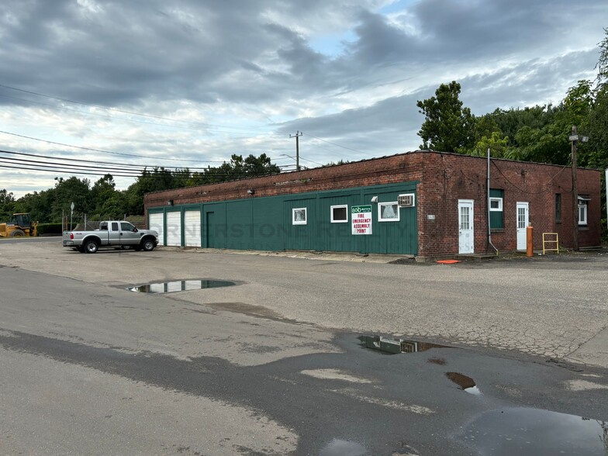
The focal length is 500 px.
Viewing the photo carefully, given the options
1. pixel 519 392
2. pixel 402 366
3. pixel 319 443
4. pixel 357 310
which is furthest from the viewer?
pixel 357 310

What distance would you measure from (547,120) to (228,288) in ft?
163

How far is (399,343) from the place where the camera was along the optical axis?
721 cm

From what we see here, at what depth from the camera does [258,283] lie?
14.0 m

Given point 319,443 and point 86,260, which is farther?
point 86,260

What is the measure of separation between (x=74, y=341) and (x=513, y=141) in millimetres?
58874

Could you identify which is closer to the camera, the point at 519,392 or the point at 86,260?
the point at 519,392

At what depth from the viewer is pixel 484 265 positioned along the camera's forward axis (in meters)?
18.1

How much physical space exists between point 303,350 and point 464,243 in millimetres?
16331

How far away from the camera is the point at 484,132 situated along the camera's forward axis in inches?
2126

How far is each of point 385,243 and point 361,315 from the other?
1276 centimetres

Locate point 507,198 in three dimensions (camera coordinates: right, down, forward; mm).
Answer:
(9490, -1392, 23375)

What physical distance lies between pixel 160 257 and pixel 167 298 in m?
14.0

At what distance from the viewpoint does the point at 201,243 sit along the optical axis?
112 feet

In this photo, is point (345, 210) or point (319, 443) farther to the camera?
point (345, 210)

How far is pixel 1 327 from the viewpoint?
320 inches

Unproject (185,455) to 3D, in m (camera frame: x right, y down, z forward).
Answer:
(-0.87, 1.68, 3.70)

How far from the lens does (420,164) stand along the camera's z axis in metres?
20.2

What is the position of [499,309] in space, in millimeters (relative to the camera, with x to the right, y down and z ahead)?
(3679, 1537, 9422)

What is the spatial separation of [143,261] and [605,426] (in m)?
20.4

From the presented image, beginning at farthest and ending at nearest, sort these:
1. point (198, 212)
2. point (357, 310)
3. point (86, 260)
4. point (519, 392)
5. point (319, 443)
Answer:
point (198, 212), point (86, 260), point (357, 310), point (519, 392), point (319, 443)

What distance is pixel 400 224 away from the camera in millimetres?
21125

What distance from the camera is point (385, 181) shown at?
71.4ft
